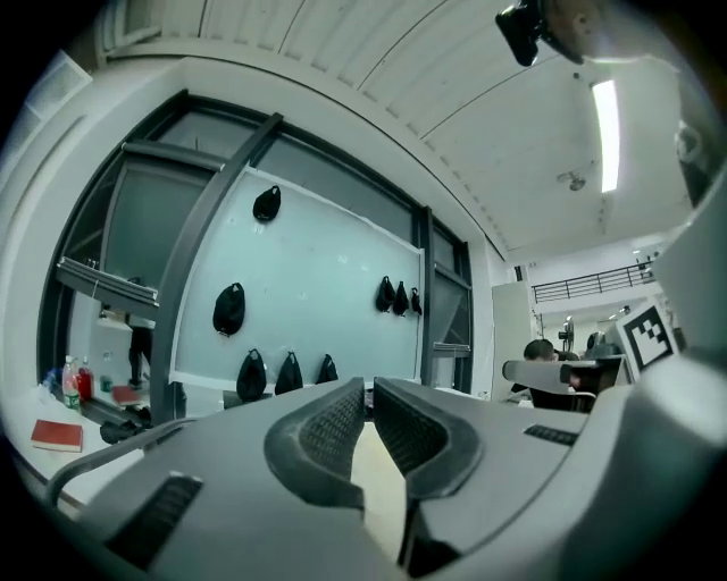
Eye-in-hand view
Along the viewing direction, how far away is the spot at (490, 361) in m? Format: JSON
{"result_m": 1.583}

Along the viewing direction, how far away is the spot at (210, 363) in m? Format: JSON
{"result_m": 0.620}

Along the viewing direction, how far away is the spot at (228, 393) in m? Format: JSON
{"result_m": 0.636}

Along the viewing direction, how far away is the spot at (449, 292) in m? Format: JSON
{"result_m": 1.829}

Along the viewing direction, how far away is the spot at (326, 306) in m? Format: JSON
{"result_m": 1.016}

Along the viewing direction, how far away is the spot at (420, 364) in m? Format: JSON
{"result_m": 1.325}

